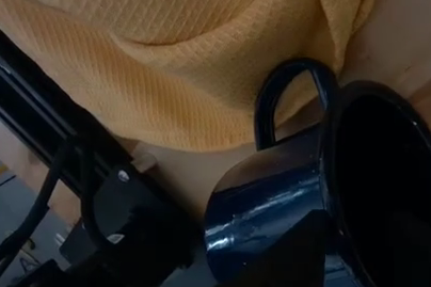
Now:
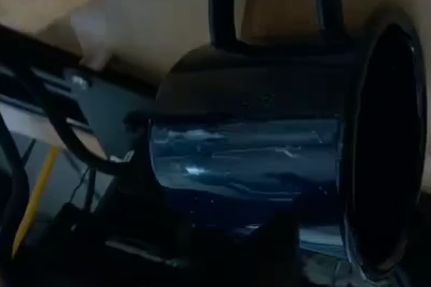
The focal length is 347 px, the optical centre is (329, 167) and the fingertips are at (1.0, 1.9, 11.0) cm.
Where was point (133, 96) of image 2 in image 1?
[152, 196]
